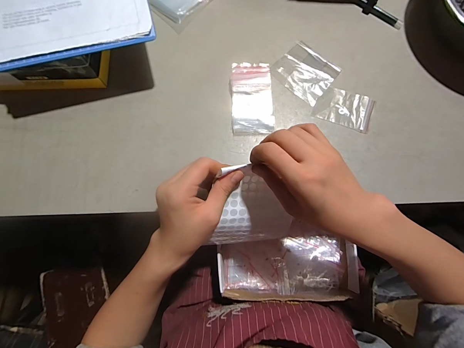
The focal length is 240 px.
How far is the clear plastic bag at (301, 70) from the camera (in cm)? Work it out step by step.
Edge pixels: (283, 55), (327, 89)
Real span ≈ 8.9 cm
Span in the image = sqrt((327 - 283)^2 + (89 - 55)^2) = 56 px
Depth = focal length * real span / span in the image = 240 * 8.9 / 56 = 38.1 cm
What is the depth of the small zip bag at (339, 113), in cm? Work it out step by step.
Edge pixels: (317, 99), (370, 117)
Real span ≈ 8.6 cm
Span in the image = sqrt((370 - 317)^2 + (117 - 99)^2) = 56 px
Depth = focal length * real span / span in the image = 240 * 8.6 / 56 = 36.9 cm
